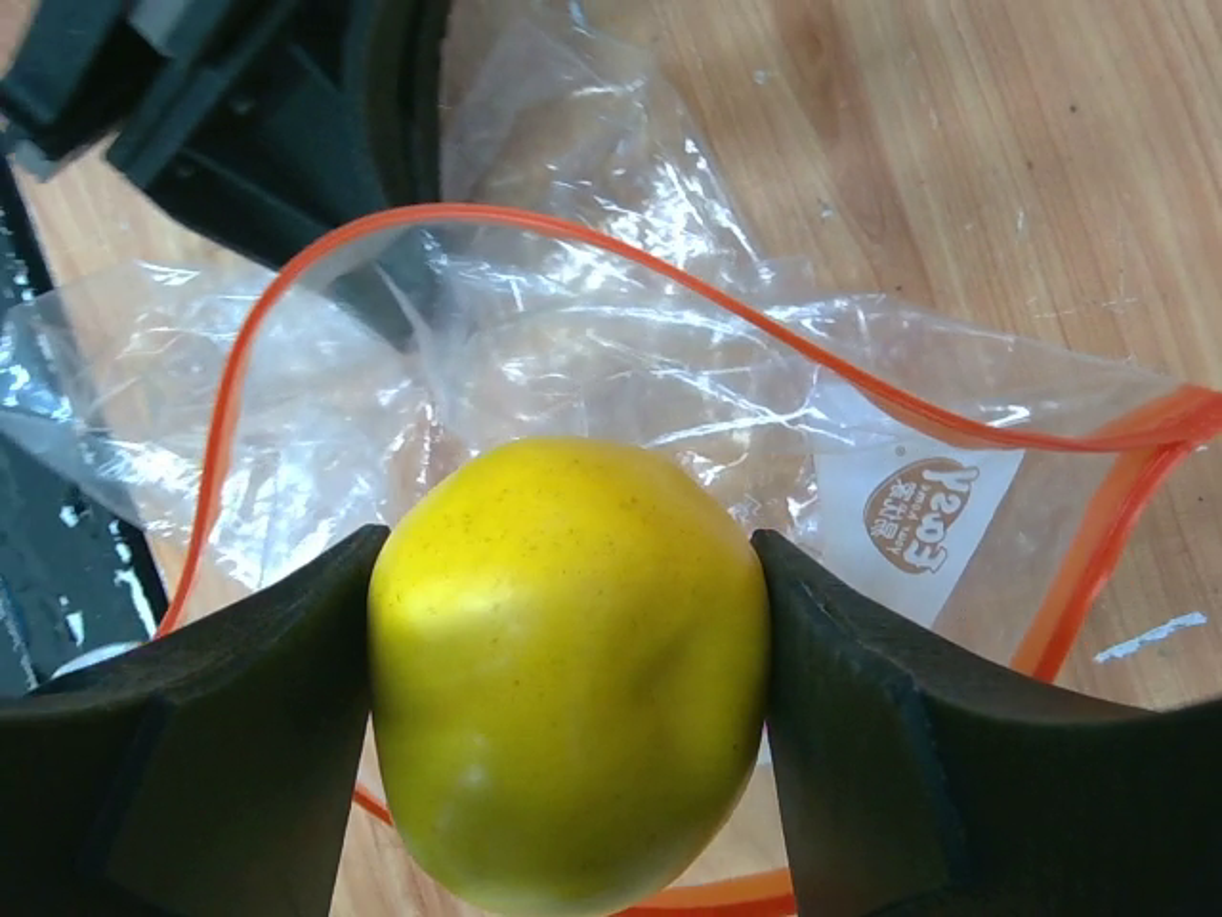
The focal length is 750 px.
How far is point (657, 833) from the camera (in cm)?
10.3
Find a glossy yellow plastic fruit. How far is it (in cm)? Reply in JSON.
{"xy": [569, 600], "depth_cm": 10.0}
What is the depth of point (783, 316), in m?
0.20
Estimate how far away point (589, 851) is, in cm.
10.0
